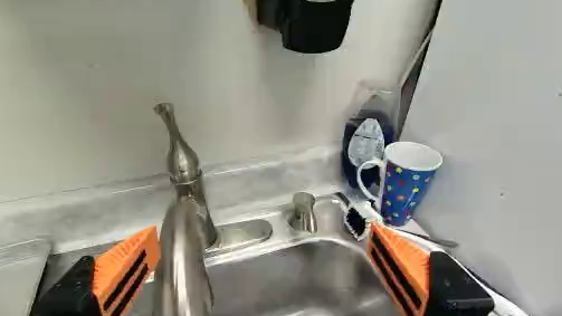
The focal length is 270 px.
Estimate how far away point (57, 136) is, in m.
0.41
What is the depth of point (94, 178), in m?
0.47
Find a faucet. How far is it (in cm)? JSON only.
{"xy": [181, 286], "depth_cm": 22.1}
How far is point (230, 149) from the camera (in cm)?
51.6
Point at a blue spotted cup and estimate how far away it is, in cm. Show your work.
Position in the image: (410, 164)
Edges: (384, 150), (421, 199)
Size in the image = √((421 − 384)² + (199 − 150)²) = 61 px
Physical size ≈ 10.6 cm
Depth = focal length × physical size ÷ size in the image = 270 × 10.6 ÷ 61 = 46.9 cm
